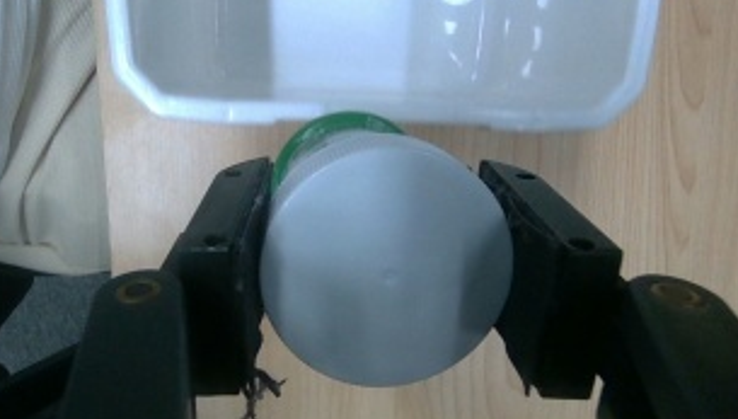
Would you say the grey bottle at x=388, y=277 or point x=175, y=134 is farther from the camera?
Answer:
Point x=175, y=134
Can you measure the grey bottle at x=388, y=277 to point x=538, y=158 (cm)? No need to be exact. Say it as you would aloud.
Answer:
Twenty-seven centimetres
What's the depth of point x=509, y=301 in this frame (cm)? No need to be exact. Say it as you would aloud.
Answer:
Nine centimetres
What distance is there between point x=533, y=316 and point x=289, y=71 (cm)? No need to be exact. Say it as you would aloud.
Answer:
Twenty-four centimetres
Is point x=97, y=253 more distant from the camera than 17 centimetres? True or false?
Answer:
True
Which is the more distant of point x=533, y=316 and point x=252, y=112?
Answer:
Point x=252, y=112
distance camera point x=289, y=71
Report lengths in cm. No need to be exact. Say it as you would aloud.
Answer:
Twenty-nine centimetres
